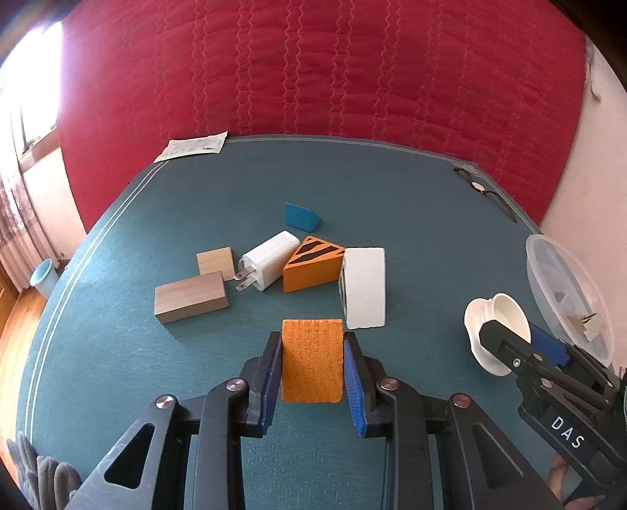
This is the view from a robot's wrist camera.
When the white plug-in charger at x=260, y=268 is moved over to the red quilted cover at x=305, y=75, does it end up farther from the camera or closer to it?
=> Farther
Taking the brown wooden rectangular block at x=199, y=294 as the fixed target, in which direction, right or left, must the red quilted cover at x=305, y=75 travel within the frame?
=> Left
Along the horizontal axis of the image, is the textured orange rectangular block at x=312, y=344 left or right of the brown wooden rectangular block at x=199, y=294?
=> Right
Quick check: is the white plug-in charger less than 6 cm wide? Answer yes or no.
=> Yes
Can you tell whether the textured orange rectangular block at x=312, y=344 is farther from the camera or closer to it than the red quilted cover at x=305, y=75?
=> Closer
